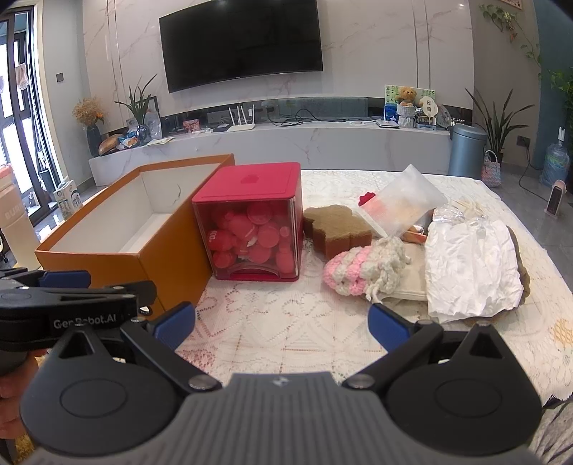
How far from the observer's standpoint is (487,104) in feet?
4.733

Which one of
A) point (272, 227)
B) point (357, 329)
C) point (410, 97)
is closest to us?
point (357, 329)

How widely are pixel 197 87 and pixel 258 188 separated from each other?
6.699 feet

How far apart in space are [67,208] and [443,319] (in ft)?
2.512

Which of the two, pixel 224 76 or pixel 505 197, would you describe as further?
pixel 224 76

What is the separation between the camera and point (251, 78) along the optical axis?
1.745 meters

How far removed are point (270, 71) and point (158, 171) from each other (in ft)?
5.090

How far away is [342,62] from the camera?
5.138 feet

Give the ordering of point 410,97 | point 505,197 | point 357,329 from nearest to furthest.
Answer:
point 357,329 → point 505,197 → point 410,97

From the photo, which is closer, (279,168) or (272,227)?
(272,227)

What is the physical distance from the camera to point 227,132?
1791 mm

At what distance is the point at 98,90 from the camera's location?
6.212ft

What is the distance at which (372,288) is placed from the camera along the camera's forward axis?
25.0 centimetres

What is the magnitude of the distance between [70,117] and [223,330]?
2.913 meters

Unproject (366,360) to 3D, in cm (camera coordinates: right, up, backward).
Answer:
(8.2, -11.7, -23.5)

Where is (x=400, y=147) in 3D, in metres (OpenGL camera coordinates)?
(0.793, 0.635, -1.615)

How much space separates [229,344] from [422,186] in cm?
36.9

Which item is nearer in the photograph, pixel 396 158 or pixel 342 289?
pixel 342 289

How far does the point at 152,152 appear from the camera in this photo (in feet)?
6.434

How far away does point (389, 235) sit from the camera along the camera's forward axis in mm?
359

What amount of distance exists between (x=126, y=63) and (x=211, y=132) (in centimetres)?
118.2

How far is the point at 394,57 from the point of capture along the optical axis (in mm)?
1460

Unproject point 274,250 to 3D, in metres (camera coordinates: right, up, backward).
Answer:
(-0.010, -0.012, -0.322)
